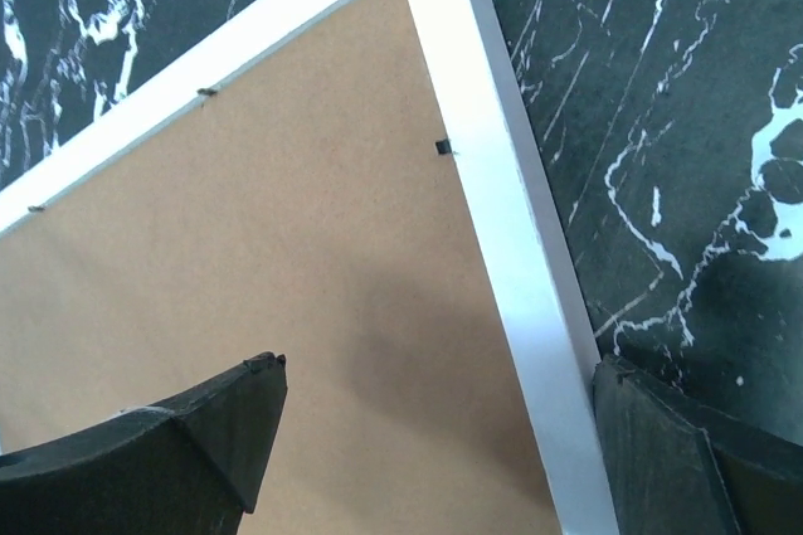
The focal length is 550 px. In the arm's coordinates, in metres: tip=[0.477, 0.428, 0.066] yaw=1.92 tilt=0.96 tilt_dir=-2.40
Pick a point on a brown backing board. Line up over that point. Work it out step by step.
Brown backing board: at (271, 233)
Going straight down, the gripper lands at: (472, 357)
Error right in the picture ≈ -0.081 m
Error up in the picture ≈ 0.042 m
Picture right, in the arm's axes = (cos(yaw), sin(yaw)) = (cos(1.92), sin(1.92)) = (-0.342, 0.940)
Picture up, in the arm's axes = (-sin(yaw), cos(yaw)) = (-0.940, -0.342)
Move = error right × picture right + error up × picture up = -0.081 × (-0.342, 0.940) + 0.042 × (-0.940, -0.342) = (-0.012, -0.091) m
New position = tip + move = (0.477, 0.428) + (-0.012, -0.091) = (0.465, 0.337) m
Distance to move = √((-0.012)² + (-0.091)²) = 0.092 m
Lined up already (within 0.02 m)? 0.092 ≥ 0.02, so no
